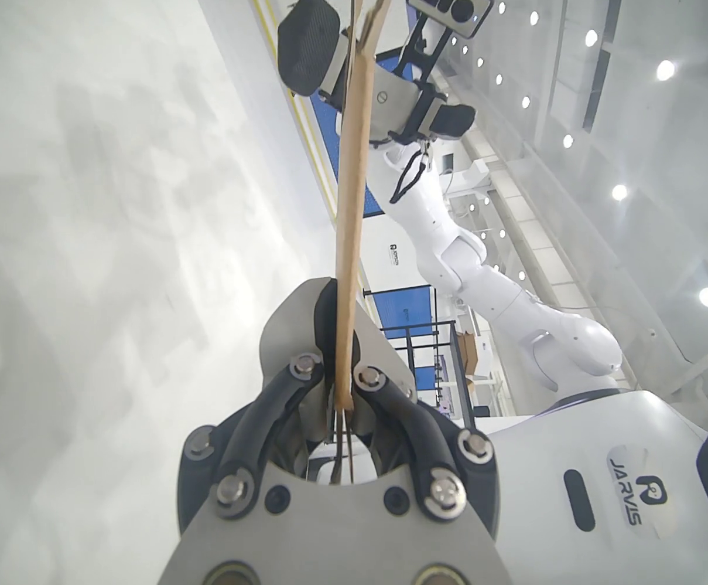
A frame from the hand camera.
Query: distance from camera to the surface at 314,143?
Result: The surface at 314,143 has a depth from the camera of 2.93 metres.
Query: Camera-to-surface at 384,289 range?
Result: The surface at 384,289 lies at roughly 3.98 metres from the camera.
Query: Check if the surface at 556,200 is closer to camera than the surface at 197,123. Return a boolean.
Result: false
Query: Say the depth of the surface at 475,150.
Result: In this image, the depth of the surface at 475,150 is roughly 6.13 metres.
